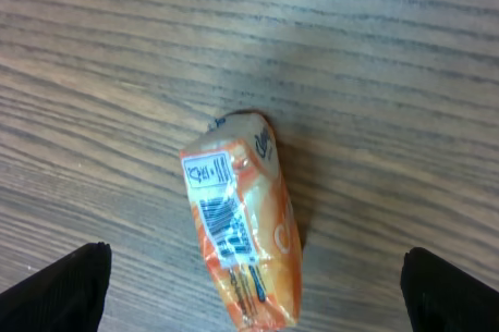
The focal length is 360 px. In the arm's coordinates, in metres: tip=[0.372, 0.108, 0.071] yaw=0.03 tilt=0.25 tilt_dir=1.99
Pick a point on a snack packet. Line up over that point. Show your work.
Snack packet: at (233, 179)
Spot straight below the gripper: (263, 222)
Error right in the image ≈ -0.011 m
Error up in the image ≈ 0.015 m
Image right, in the arm's axes = (cos(yaw), sin(yaw)) = (cos(0.03), sin(0.03)) = (1.000, 0.030)
Image up, in the arm's axes = (-sin(yaw), cos(yaw)) = (-0.030, 1.000)
Move = error right × image right + error up × image up = -0.011 × (1.000, 0.030) + 0.015 × (-0.030, 1.000) = (-0.011, 0.015) m
Goal = tip + move = (0.372, 0.108) + (-0.011, 0.015) = (0.361, 0.123) m
Distance to move = √((-0.011)² + 0.015²) = 0.019 m
Already lined up (within 0.02 m)? 0.019 < 0.02, so yes
